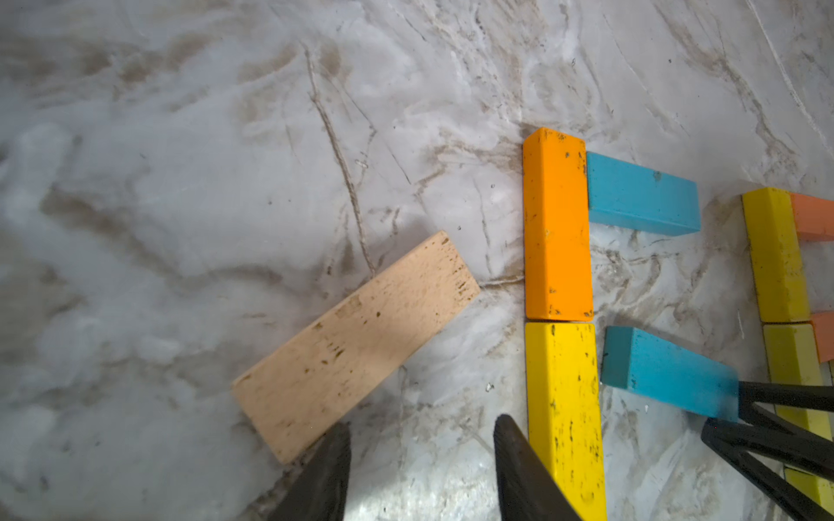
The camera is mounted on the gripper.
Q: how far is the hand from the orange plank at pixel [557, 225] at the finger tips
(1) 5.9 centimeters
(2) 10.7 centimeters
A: (2) 10.7 centimeters
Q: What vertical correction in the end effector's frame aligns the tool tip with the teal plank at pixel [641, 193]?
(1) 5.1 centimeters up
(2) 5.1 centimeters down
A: (1) 5.1 centimeters up
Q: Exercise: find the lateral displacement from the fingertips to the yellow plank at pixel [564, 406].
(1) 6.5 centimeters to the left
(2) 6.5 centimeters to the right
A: (2) 6.5 centimeters to the right
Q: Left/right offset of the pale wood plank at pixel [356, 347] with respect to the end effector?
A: 1.9 centimeters to the left
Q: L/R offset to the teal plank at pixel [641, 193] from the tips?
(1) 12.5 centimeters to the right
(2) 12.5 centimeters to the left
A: (1) 12.5 centimeters to the right
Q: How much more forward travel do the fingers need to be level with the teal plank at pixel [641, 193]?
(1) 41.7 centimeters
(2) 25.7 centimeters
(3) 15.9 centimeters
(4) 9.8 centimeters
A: (4) 9.8 centimeters
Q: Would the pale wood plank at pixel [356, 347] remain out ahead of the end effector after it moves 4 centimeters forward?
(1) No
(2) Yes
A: (1) No
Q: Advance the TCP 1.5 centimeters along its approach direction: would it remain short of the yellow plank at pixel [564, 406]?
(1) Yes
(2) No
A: (1) Yes
